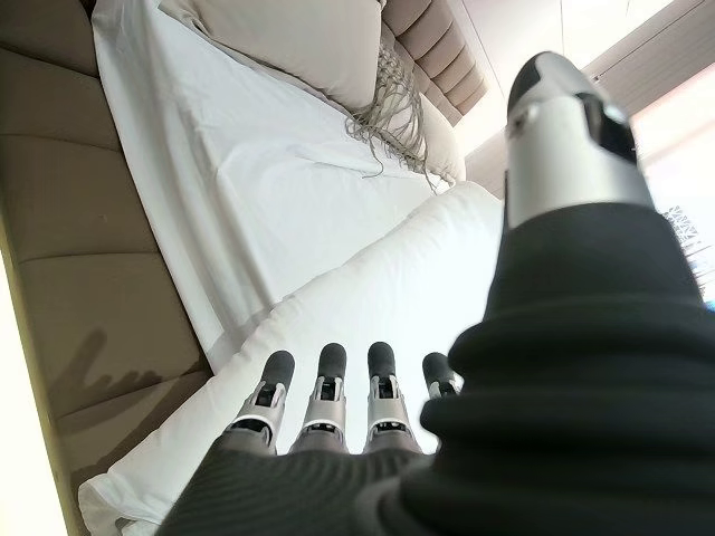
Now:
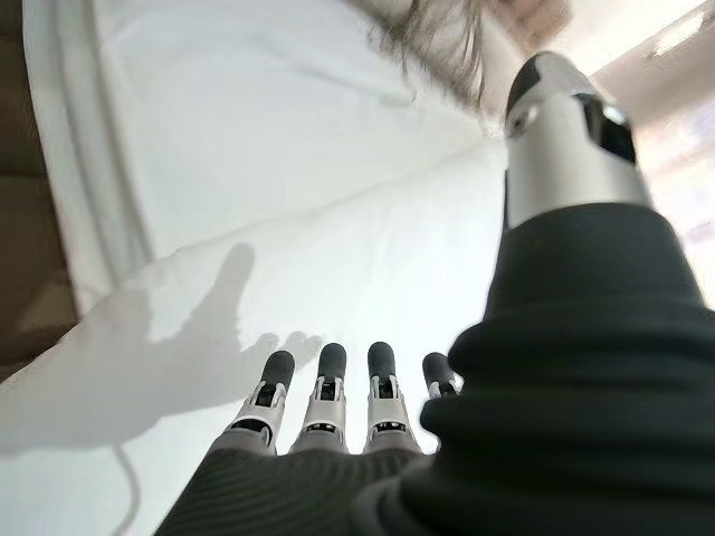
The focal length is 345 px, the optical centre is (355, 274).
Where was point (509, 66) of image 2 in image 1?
[444, 132]
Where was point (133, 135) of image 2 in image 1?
[243, 227]
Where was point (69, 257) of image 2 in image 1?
[188, 308]
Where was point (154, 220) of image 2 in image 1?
[267, 277]
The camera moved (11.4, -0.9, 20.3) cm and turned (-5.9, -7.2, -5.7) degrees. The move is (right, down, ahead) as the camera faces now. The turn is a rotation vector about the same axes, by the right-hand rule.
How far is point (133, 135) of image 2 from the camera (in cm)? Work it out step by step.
In image 1: (243, 227)
Lens distortion: small
Without the rotation = (243, 227) rotated by (5.9, 7.2, 5.7) degrees = (294, 184)
Shift in x = 294 - 133 = 161 px
Pixels from centre = 294 - 355 = -61 px
Depth = (focal length · move right - pixels from centre · move ahead) / shift = (345 · 11.4 - (-61) · 20.3) / 161 = (3933 - (-1238.3)) / 161 = 5171.3 / 161 = 32.1 cm
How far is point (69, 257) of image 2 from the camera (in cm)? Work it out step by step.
In image 1: (188, 308)
Lens distortion: small
Without the rotation = (188, 308) rotated by (5.9, 7.2, 5.7) degrees = (238, 258)
Shift in x = 238 - 69 = 169 px
Pixels from centre = 238 - 355 = -117 px
Depth = (focal length · move right - pixels from centre · move ahead) / shift = (345 · 11.4 - (-117) · 20.3) / 169 = (3933 - (-2375.1)) / 169 = 6308.1 / 169 = 37.3 cm
